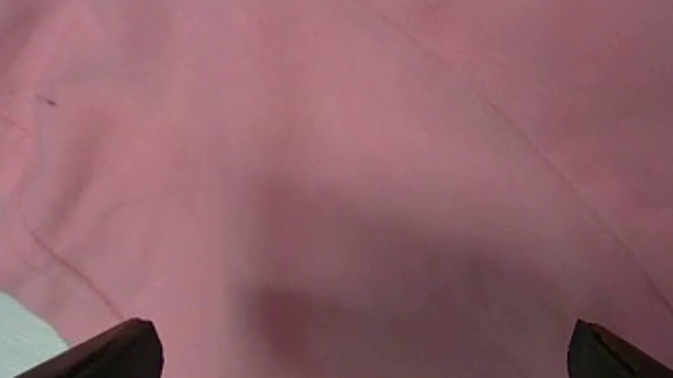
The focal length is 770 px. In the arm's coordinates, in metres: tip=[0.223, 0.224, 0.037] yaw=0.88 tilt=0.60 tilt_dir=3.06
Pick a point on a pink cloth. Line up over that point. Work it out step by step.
Pink cloth: at (370, 79)
Going straight down, the gripper lands at: (405, 294)
Gap right in the image ≈ -0.005 m
Gap up in the image ≈ 0.047 m
Image right, in the arm's axes = (cos(yaw), sin(yaw)) = (cos(0.88), sin(0.88)) = (0.637, 0.771)
Image up, in the arm's axes = (-sin(yaw), cos(yaw)) = (-0.771, 0.637)
Move = gap right · image right + gap up · image up = -0.005 · (0.637, 0.771) + 0.047 · (-0.771, 0.637) = (-0.039, 0.026) m
New position = tip + move = (0.223, 0.224) + (-0.039, 0.026) = (0.184, 0.250) m
Distance to move = √((-0.039)² + 0.026²) = 0.047 m
Lined up before moving (within 0.02 m)? 0.047 ≥ 0.02, so no
